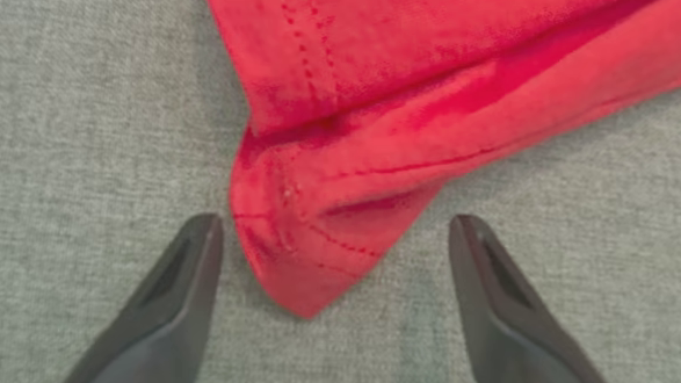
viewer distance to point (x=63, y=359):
0.100 m
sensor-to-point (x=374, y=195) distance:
0.104 m
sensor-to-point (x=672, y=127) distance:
0.145 m
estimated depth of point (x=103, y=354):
0.073 m
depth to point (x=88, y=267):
0.105 m
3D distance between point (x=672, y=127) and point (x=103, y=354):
0.141 m
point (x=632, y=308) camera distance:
0.127 m
